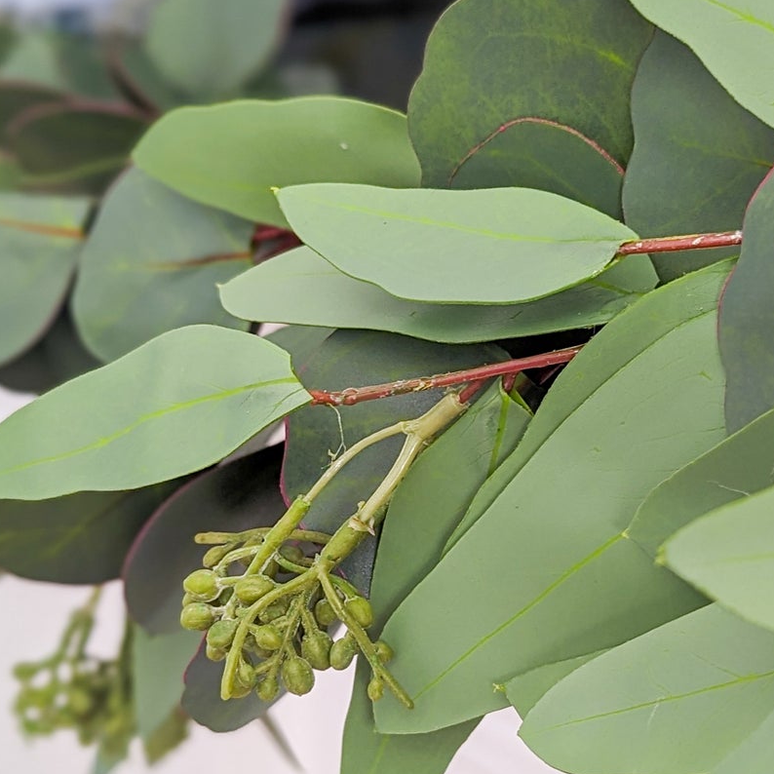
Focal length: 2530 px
Find the distance between the green eucalyptus leaf at (x=567, y=518) and the camera.
Answer:
Roughly 45.0 cm.
How far away from the viewer does the reddish brown stem at (x=444, y=379) sit?
Answer:
Looks like 46.2 cm.
Work out how far the eucalyptus seed pod cluster at (x=281, y=611) is from the camera's viewpoint.
Answer:
The camera is 43.9 cm from the eucalyptus seed pod cluster at (x=281, y=611).
Distance from camera to point (x=489, y=679): does it exceed 80 cm? Return a boolean.
Answer:
false
Check whether the distance from the camera to point (x=473, y=621) exceeds 100 cm. Return a boolean.
Answer:
false
How far does the camera sit from point (x=677, y=654)?
Answer:
It's about 42.2 cm away.
